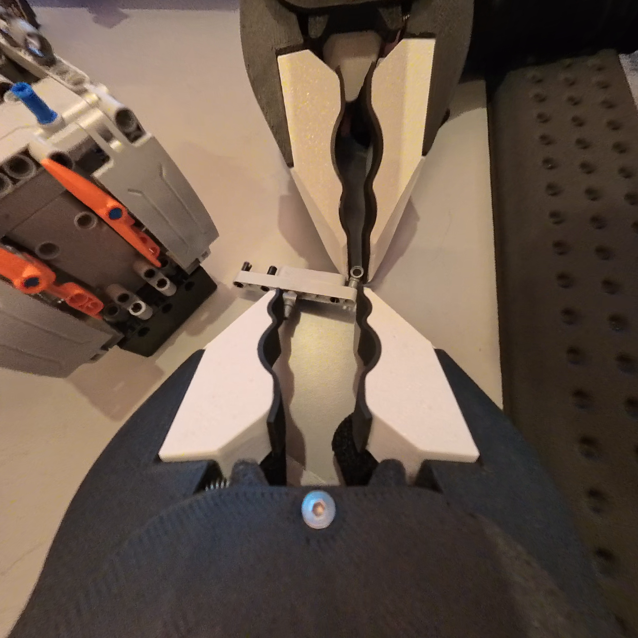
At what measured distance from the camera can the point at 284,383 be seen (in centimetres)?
15.4

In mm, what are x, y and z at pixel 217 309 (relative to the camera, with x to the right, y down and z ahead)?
(-62, -5, 168)

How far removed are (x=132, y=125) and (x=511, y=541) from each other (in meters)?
0.14

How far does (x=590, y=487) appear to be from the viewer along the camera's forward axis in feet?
0.39

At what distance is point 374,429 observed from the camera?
6.9 centimetres

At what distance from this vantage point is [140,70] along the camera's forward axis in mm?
239

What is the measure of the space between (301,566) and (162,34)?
39.3 cm

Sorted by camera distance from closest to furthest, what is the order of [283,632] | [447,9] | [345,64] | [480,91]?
[283,632] < [447,9] < [345,64] < [480,91]

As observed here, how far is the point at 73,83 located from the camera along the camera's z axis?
0.296 ft

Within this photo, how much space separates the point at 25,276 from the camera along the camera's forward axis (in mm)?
84

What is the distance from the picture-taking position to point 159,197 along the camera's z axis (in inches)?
4.11

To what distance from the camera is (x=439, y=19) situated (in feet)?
0.35

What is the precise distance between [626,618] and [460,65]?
22.8 centimetres

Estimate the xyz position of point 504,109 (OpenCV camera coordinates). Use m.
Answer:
(0.140, -0.158, 0.206)

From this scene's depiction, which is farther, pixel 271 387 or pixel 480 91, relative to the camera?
pixel 480 91

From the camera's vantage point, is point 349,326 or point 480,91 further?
point 480,91

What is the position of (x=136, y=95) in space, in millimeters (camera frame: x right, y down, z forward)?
(-151, -184, 228)

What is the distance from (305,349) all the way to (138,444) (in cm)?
10.3

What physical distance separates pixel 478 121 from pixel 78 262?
28.5 cm

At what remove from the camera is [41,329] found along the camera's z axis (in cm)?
9.5

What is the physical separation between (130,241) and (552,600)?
0.15 meters

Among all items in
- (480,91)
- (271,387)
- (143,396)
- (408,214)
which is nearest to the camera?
(271,387)

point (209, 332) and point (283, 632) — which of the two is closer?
point (283, 632)
